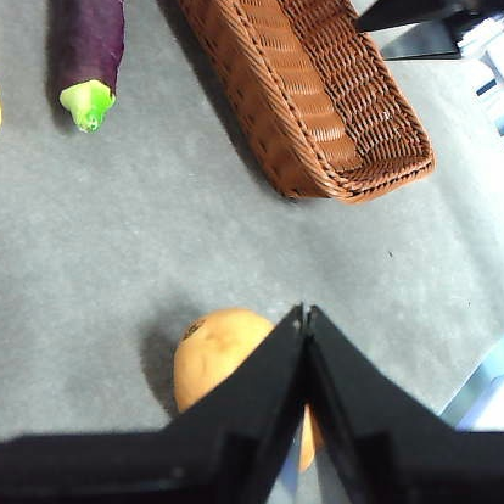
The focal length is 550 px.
Is the potato leftwards compared to the claw?
(a) Yes (b) No
(a) Yes
Is the eggplant leftwards compared to the claw?
(a) No (b) Yes
(b) Yes
How much should the claw move across and up or down to aim at the basket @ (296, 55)?
(a) left 1 centimeter, down 3 centimeters (b) left 1 centimeter, up 3 centimeters
(b) left 1 centimeter, up 3 centimeters
Along the gripper's own up/down axis, how far is the potato from the gripper's pointing line?
(a) up 8 centimeters (b) down 8 centimeters
(b) down 8 centimeters
The eggplant — how far ahead of the fingertips along the approach axis?
(a) 22 centimeters (b) 12 centimeters
(a) 22 centimeters
